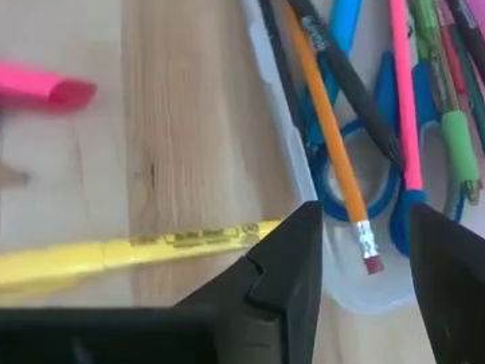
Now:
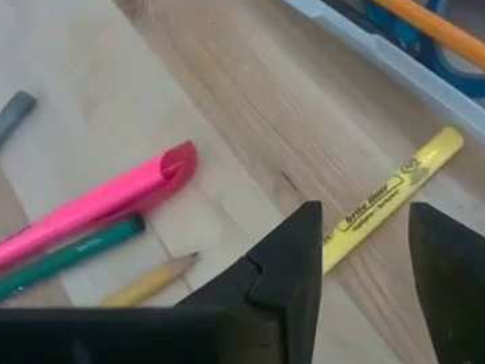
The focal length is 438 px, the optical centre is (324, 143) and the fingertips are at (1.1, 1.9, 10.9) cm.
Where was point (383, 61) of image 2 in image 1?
[288, 151]
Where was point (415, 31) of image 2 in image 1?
[321, 138]
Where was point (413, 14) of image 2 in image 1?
[328, 129]
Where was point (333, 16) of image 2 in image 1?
[278, 92]
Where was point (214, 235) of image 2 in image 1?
[54, 171]
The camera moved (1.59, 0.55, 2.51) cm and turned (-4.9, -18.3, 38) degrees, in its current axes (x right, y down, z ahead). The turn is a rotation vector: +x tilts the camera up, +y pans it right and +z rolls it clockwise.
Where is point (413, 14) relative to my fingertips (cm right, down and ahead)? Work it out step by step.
Same point in image 1: (328, 129)
Lens distortion: small, but the shift is too small to rely on once the turn is undone
Depth ≈ 15.0 cm
Right of the camera = (x − centre x) × depth ÷ focal length = (413 − 324) × 15.0 ÷ 438 = 3.0 cm
Down from the camera = (y − centre y) × depth ÷ focal length = (14 − 143) × 15.0 ÷ 438 = -4.4 cm
Offset = (right, down, depth) − fingertips = (3.0, -4.4, 15.0) − (1.1, 1.9, 10.9) = (1.9, -6.3, 4.1) cm
Would the fingertips close on that exact spot? no
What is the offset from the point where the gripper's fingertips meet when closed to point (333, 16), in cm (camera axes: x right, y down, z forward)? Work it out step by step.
Same point in image 1: (278, 92)
Lens distortion: small
Without the rotation = (278, 92) rotated by (4.9, 18.3, -38) degrees = (375, 50)
Shift in x = 375 − 333 = 42 px
Pixels from centre = 375 − 324 = 51 px
Depth = (focal length × move right − pixels from centre × move ahead) ÷ shift = (438 × 1.59 − 51 × 2.51) ÷ 42 = (696.42 − 128.01) ÷ 42 = 568.41 ÷ 42 = 13.5 cm
Right of the camera = (x − centre x) × depth ÷ focal length = (333 − 324) × 13.5 ÷ 438 = 0.3 cm
Down from the camera = (y − centre y) × depth ÷ focal length = (16 − 143) × 13.5 ÷ 438 = -3.9 cm
Offset = (right, down, depth) − fingertips = (0.3, -3.9, 13.5) − (1.1, 1.9, 10.9) = (-0.8, -5.8, 2.6) cm
Would the fingertips close on that exact spot? no
